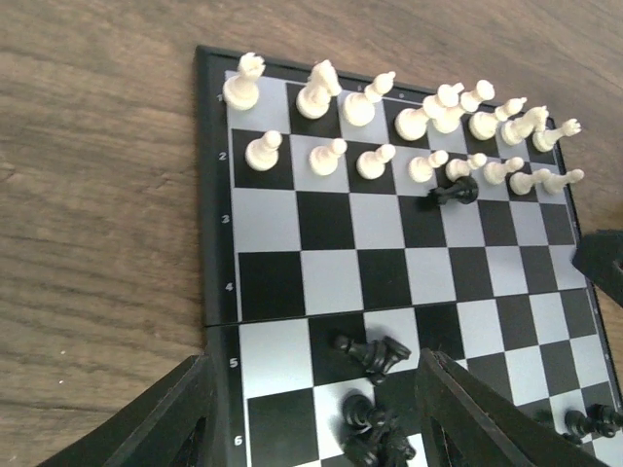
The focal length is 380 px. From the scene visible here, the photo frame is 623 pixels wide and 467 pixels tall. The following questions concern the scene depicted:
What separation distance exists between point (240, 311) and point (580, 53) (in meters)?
0.432

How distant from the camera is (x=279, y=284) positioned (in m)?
0.183

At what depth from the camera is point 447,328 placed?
0.708 ft

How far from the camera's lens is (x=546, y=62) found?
35.4 centimetres

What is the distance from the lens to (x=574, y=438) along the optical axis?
0.233 m

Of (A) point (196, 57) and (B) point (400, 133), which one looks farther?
(B) point (400, 133)

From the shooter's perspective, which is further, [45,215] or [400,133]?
[400,133]

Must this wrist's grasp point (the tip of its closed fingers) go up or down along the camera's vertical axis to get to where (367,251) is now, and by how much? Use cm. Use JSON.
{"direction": "up", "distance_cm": 2.7}

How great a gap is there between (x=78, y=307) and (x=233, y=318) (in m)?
0.065

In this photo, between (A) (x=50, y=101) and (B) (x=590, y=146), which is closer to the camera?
(A) (x=50, y=101)

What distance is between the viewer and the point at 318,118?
0.213 metres

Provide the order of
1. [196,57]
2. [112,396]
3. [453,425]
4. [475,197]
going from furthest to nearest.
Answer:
[475,197]
[196,57]
[112,396]
[453,425]

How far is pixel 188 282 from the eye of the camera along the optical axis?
182 mm

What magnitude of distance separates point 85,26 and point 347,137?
0.146 m

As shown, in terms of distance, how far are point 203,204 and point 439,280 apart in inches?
5.41

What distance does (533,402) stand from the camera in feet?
0.754

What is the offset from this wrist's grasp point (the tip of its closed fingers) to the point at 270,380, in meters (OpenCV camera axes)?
(-0.021, 0.030, 0.076)

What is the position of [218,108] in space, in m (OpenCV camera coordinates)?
(-0.049, -0.064, 0.191)

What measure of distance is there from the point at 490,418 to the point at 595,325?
10.80 inches

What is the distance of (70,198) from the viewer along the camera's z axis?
0.557 ft

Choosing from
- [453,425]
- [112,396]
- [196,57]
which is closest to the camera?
[453,425]

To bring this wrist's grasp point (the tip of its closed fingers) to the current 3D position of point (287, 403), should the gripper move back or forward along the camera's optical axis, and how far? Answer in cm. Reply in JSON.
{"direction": "forward", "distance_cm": 7.6}

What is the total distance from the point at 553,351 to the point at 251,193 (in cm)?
21.8

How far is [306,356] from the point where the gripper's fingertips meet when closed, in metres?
0.087

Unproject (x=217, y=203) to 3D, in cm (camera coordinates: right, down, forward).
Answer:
(-4.6, -1.6, 18.0)

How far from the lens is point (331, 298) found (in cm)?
19.2

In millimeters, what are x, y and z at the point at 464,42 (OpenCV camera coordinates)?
(123, -160, 312)
